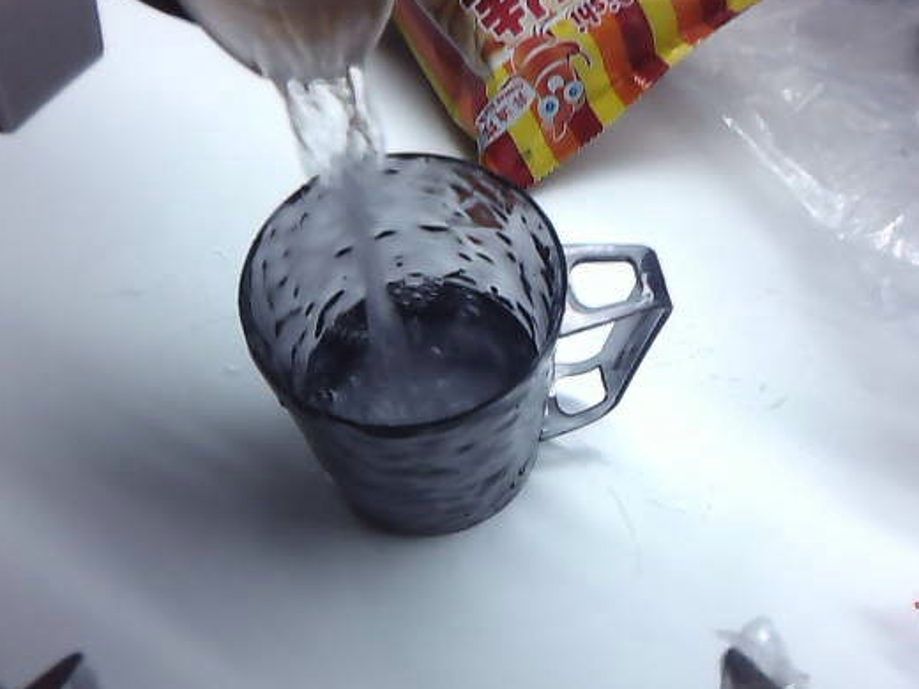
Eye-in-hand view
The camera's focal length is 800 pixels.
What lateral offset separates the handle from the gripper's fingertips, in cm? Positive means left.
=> -4.8
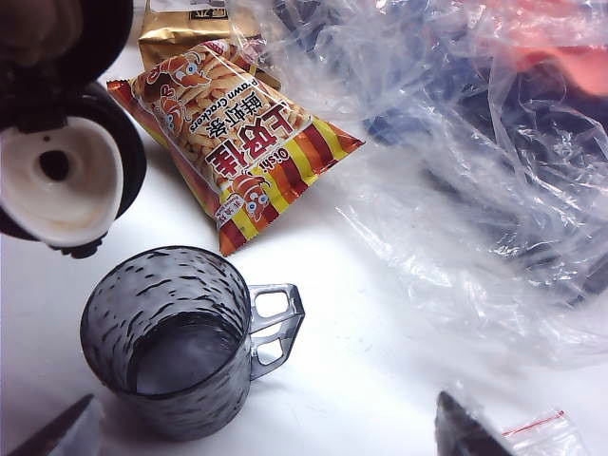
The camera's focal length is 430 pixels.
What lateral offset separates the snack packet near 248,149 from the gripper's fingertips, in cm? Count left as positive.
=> +4.3
